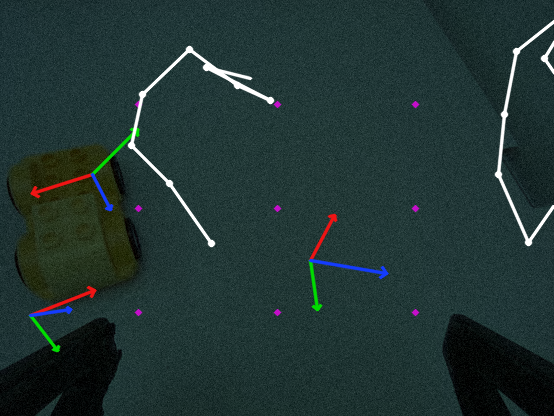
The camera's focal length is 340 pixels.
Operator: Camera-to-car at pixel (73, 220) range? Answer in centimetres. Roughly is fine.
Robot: 18 cm
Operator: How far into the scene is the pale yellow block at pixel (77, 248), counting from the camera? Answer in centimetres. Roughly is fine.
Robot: 18 cm
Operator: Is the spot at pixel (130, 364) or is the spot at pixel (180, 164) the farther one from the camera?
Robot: The spot at pixel (180, 164)
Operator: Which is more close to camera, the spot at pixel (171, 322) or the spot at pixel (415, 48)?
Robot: The spot at pixel (171, 322)
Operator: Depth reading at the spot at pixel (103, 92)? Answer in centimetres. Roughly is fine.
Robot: 27 cm
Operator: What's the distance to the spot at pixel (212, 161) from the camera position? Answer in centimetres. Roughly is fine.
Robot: 26 cm
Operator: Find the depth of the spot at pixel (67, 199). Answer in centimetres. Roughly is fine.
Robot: 19 cm
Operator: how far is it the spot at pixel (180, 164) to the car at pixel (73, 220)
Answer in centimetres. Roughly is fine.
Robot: 9 cm
